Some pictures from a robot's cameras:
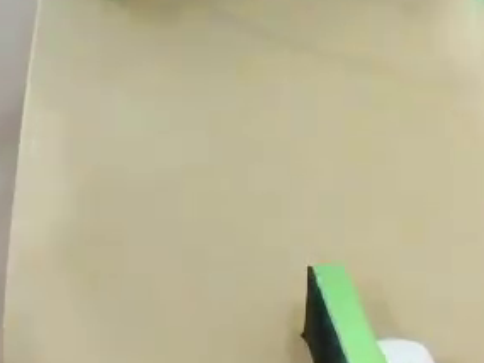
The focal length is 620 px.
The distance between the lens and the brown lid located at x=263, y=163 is 7.5in.
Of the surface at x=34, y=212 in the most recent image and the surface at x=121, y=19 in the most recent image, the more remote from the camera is the surface at x=121, y=19 in the most recent image.
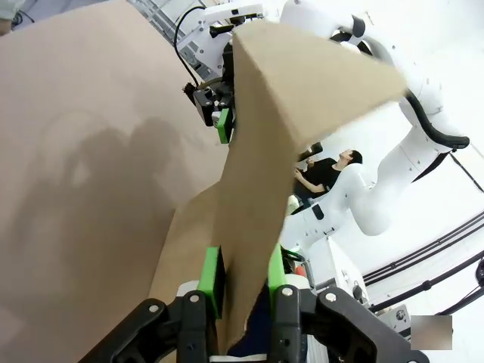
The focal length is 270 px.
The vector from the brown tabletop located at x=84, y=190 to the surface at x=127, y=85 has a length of 9.0in.
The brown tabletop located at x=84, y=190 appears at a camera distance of 9.7in.
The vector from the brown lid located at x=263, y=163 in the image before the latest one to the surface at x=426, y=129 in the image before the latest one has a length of 2.2in.
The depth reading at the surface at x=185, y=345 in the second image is 3.2in.
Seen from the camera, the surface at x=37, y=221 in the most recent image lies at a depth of 7.2in.
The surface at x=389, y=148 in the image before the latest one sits 7.6in from the camera.
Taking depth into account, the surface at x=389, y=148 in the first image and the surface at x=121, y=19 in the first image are 4.6in apart.
